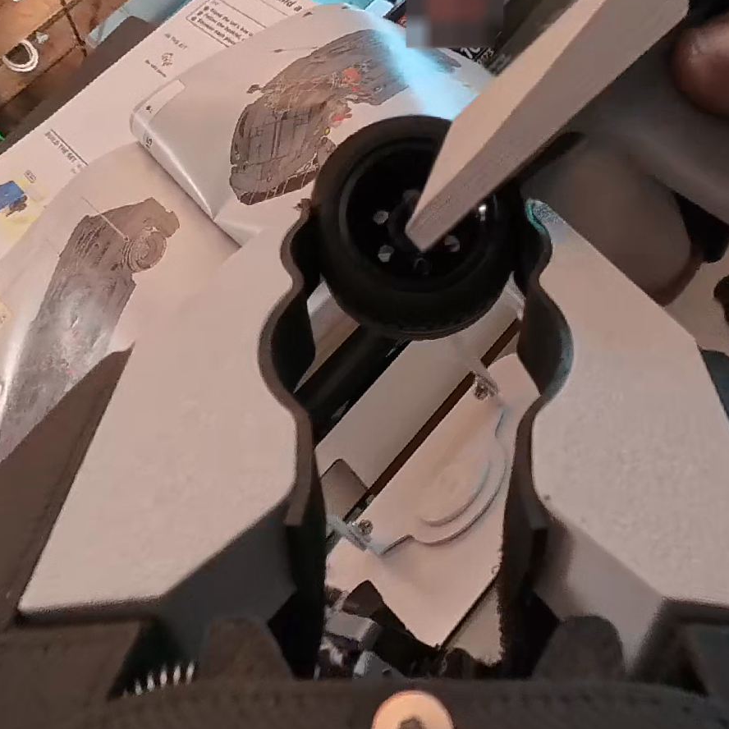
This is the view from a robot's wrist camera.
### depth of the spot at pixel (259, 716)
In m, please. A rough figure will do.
0.06 m, roughly.

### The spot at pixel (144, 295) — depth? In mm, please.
About 370 mm from the camera.

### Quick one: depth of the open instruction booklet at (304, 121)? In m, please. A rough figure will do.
Looks like 0.37 m.

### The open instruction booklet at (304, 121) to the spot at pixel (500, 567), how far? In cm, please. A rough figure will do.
Best guess: 27 cm.

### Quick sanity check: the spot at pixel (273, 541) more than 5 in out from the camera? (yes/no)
no

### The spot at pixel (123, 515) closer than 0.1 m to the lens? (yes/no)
yes

